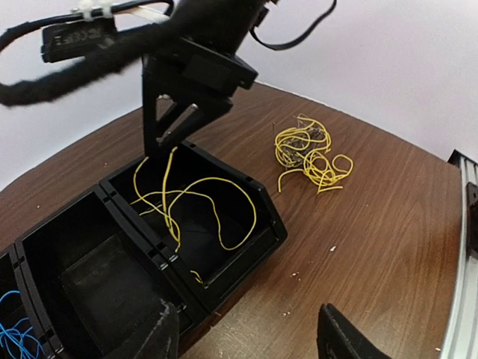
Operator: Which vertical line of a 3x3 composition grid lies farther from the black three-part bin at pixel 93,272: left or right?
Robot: Right
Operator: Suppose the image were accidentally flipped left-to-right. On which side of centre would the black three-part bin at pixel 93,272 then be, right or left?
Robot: Right
